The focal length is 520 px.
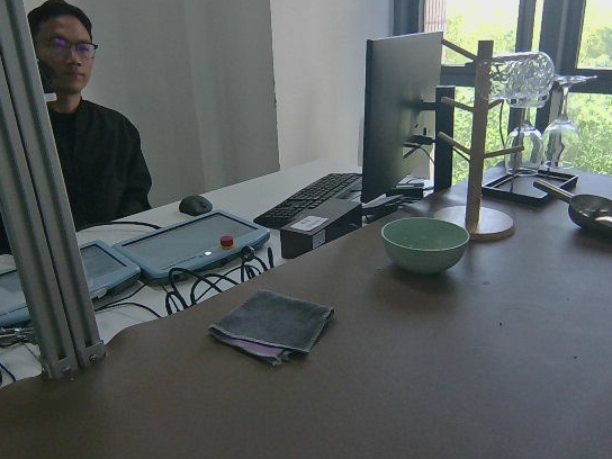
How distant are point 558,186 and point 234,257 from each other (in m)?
0.721

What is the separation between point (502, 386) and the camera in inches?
22.27

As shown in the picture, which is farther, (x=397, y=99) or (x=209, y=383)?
(x=397, y=99)

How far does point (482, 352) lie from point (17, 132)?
0.559 m

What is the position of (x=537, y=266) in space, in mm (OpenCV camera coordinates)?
(363, 57, 829)

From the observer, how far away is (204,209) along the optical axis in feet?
4.558

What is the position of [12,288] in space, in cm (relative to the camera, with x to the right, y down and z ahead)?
(-56.3, 11.4, 99.2)

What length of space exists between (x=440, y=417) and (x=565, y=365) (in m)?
0.177

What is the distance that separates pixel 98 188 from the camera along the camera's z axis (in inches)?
59.80

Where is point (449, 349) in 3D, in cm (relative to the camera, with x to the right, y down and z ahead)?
(17.2, 14.4, 63.2)

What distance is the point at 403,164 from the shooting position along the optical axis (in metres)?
1.191

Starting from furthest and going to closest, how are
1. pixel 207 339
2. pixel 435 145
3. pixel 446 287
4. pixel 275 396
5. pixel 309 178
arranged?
pixel 309 178
pixel 435 145
pixel 446 287
pixel 207 339
pixel 275 396

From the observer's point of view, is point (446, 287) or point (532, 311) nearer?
point (532, 311)

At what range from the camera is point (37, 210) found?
0.538 m

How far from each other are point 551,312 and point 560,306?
0.071ft

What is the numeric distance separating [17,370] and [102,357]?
0.878 feet

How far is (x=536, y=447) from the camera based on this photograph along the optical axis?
0.486 metres

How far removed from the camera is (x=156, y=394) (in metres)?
0.570

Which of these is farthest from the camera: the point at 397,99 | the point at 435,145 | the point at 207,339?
the point at 435,145

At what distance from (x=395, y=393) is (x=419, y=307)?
0.185 meters

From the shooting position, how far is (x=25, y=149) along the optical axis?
51.8 cm

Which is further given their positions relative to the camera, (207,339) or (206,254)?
(206,254)

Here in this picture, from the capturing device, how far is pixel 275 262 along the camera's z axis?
1115 millimetres
